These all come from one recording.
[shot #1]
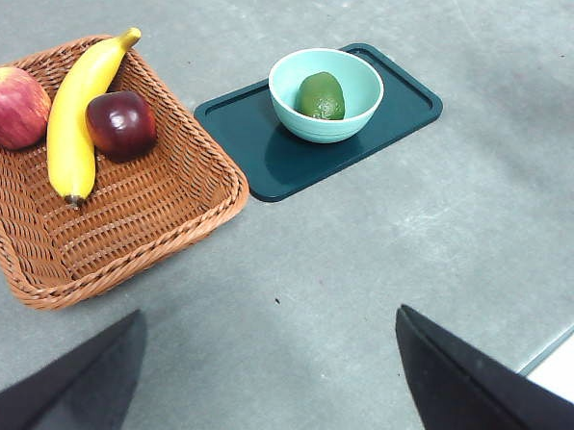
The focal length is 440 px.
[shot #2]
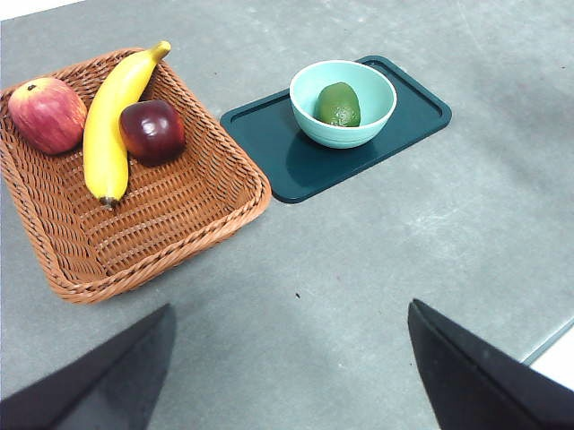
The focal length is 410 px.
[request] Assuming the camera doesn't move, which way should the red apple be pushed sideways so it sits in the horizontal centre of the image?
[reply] Right
